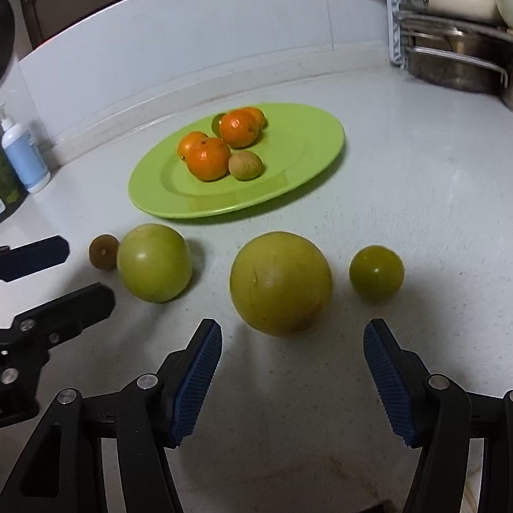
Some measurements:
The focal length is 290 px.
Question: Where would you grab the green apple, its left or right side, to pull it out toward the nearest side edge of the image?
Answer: Left.

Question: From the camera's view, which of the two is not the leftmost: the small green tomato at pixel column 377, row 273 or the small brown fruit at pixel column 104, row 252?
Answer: The small green tomato.

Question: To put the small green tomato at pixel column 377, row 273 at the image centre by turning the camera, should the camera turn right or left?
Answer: Right.

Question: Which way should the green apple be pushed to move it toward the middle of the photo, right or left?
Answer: Right.

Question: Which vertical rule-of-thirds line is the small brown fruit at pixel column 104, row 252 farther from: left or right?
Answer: Right.

